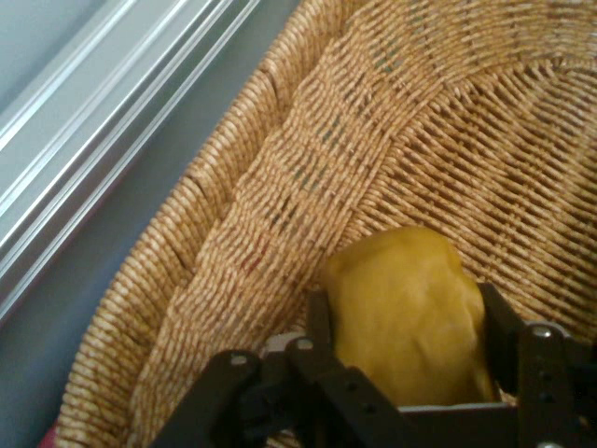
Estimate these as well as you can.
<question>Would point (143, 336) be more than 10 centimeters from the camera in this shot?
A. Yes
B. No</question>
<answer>A</answer>
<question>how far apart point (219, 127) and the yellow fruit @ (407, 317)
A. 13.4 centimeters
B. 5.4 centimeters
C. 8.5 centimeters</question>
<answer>C</answer>
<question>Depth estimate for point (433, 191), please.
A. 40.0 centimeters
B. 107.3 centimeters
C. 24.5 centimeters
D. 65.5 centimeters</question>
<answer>C</answer>
